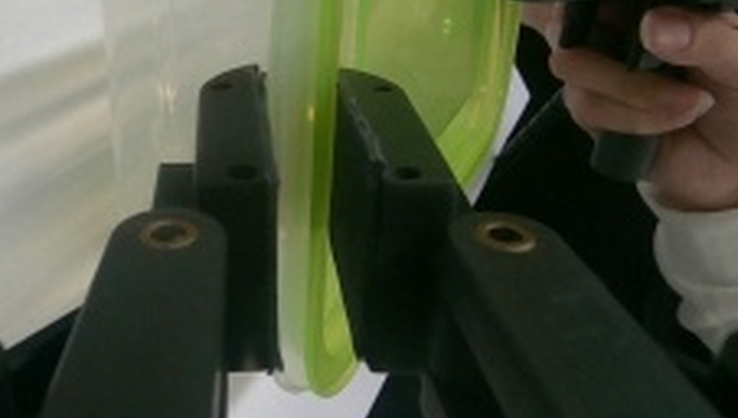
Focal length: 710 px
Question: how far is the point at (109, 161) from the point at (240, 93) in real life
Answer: About 9 cm.

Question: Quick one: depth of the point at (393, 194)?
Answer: About 8 cm.

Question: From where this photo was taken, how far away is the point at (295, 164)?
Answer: About 11 cm.

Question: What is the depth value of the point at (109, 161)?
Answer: About 18 cm.

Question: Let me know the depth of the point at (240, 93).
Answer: About 11 cm.

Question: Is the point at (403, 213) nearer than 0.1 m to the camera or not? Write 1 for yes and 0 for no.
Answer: 1

